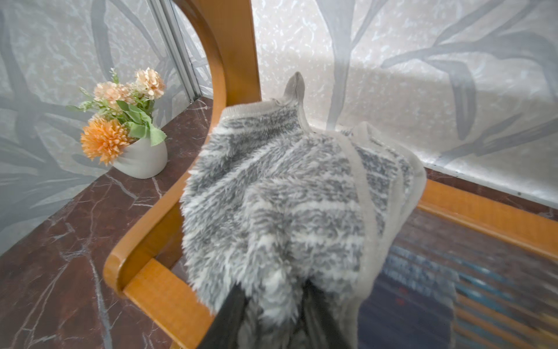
Could you estimate how far point (300, 296) is from the camera?
1: 7.0 cm
2: 11.9 cm
3: 20.4 cm
Answer: 1
Depth of point (141, 14) from the viewer?
1: 79.2 cm
2: 40.2 cm
3: 156.0 cm
Answer: 2
Calculate the distance from point (304, 21) to point (294, 52).
1: 4.7 cm
2: 2.2 cm
3: 1.0 cm
4: 0.5 cm
Answer: 1
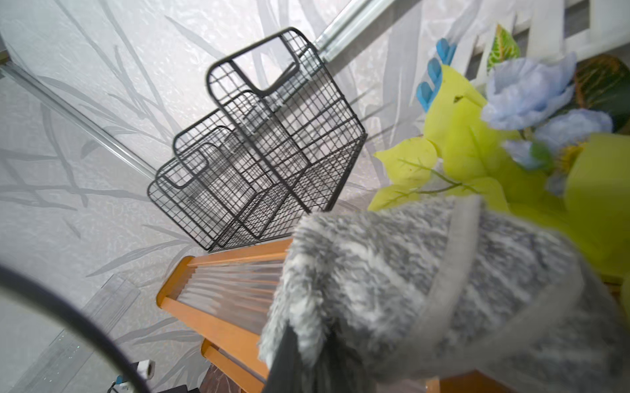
Could you estimate how far point (547, 12) is from the camera?
1: 18.8 cm
2: 11.1 cm
3: 6.6 cm
4: 3.9 cm
Answer: 1
Depth of the top tier at (217, 328) from the viewer?
1: 69.4 cm
2: 47.4 cm
3: 22.2 cm
4: 32.4 cm
Answer: 3
Calculate the distance from point (547, 12) to point (403, 150).
1: 14.8 cm
2: 22.4 cm
3: 6.5 cm
4: 9.8 cm
Answer: 1
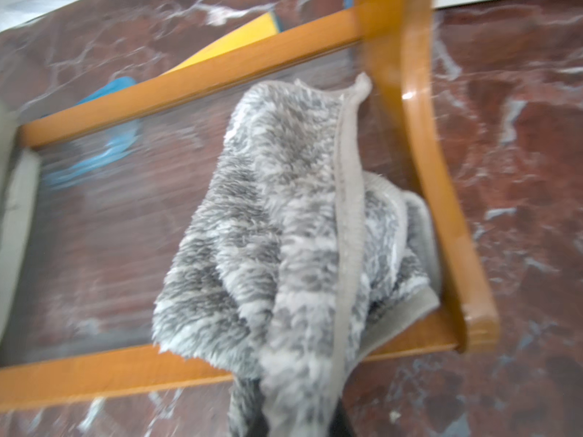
Could you estimate how far point (9, 318) is from the camera?
1: 18.1 cm
2: 30.2 cm
Answer: 1
Depth of point (105, 59) from the viewer?
1: 25.0 cm
2: 50.5 cm
Answer: 1
Calculate the distance from point (494, 290) to point (9, 212).
1: 30.3 cm
2: 59.4 cm
3: 7.9 cm
4: 15.5 cm
Answer: 1
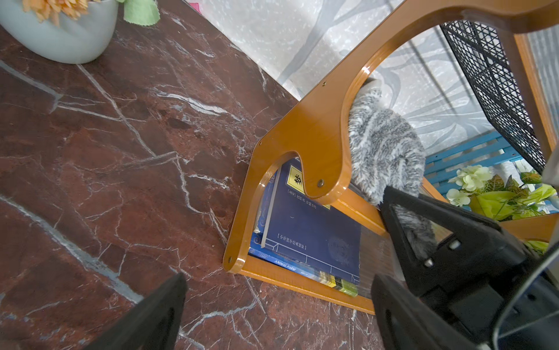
Could you estimate how far the curved side panel at (317, 136) is from the camera?
1: 31.8 cm
2: 17.8 cm
Answer: 2
Depth of point (53, 187) from the viewer?
1: 46.7 cm
2: 28.2 cm
3: 17.0 cm
Answer: 3
Calculate the distance from point (464, 213) to point (226, 59).
1: 10.0 cm
2: 20.0 cm
3: 40.1 cm
4: 80.6 cm
Answer: 3
